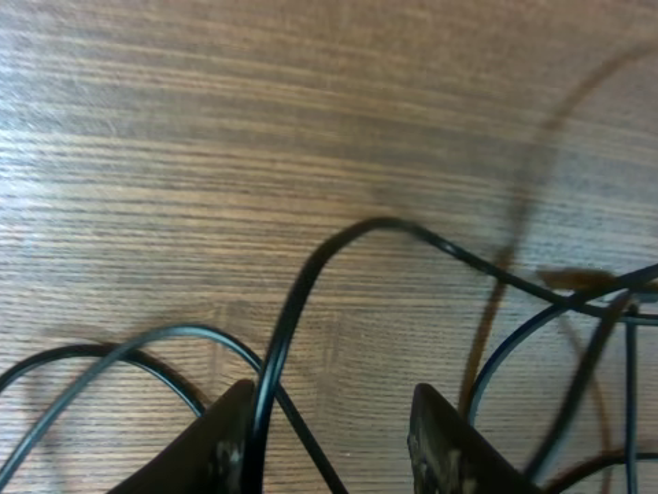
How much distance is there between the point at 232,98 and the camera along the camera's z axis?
132mm

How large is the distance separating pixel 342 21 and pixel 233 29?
0.032 meters

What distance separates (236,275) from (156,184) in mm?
36

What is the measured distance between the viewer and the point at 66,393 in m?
0.136

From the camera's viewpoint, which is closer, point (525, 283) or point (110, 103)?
point (110, 103)

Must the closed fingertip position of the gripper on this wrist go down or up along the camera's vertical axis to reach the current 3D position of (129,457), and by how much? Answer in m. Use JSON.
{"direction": "down", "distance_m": 0.034}

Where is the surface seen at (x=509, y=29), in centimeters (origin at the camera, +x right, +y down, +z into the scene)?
(6.0, -7.2, 14.5)

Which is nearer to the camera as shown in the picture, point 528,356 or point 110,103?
point 110,103

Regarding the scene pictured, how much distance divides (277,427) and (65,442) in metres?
0.066

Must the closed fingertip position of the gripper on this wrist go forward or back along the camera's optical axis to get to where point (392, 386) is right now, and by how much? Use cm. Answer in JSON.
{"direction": "forward", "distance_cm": 6.2}

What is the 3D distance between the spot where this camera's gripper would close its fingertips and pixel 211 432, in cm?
3.3

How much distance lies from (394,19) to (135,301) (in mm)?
117

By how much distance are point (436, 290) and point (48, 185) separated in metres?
0.124

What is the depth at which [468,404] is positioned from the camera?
16.4 centimetres

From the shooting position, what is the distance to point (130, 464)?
5.63 inches

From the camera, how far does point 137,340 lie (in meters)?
0.137

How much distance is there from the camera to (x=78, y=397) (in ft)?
0.448

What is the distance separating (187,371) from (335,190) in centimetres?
7.4

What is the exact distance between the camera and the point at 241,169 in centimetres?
13.5

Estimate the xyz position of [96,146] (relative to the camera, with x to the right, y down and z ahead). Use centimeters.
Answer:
(-6.6, -2.9, 12.7)

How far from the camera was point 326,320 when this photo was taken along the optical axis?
0.148m

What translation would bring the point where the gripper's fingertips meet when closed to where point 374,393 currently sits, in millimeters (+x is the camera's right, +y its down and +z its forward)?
(15, 18, 61)

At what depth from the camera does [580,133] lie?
0.156 meters

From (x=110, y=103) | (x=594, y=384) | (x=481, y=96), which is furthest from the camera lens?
(x=594, y=384)

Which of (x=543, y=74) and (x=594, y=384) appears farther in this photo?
(x=594, y=384)

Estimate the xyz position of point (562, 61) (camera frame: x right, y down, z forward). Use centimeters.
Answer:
(8.1, -6.4, 15.1)

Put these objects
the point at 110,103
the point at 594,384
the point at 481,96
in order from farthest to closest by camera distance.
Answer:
1. the point at 594,384
2. the point at 481,96
3. the point at 110,103
